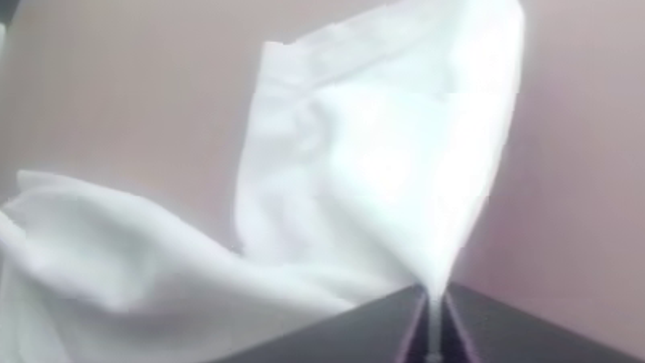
1. Please tell me the depth of pixel (586,241) as seen from the camera. Report lengths in m. Format: JSON
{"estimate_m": 0.216}
2. distance from camera to pixel (587,318) in m? Format: JSON
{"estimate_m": 0.210}
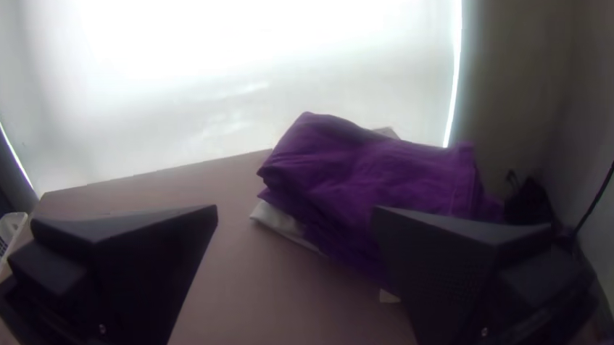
3. Please tell me the depth of the white cloth near (283,225) as seen from the camera. Report lengths in m. Format: JSON
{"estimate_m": 0.362}
4. distance from camera to pixel (325,146) in m? Format: JSON
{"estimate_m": 0.345}
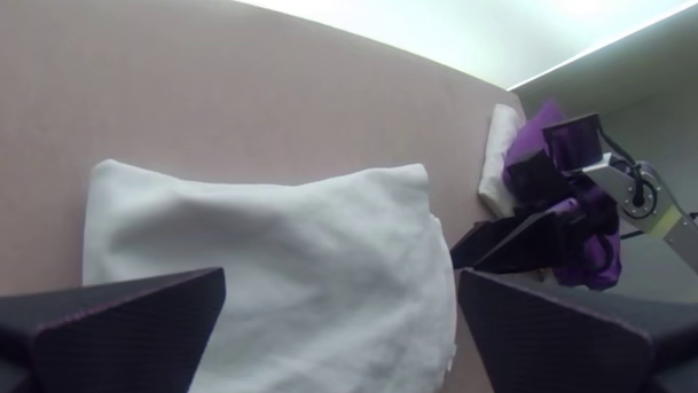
5. Please tell me the depth of the shirt near (312,288) as seen from the camera. Report lengths in m. Format: JSON
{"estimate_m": 0.287}
6. distance from camera to pixel (194,133) in m? Format: JSON
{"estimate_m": 0.278}
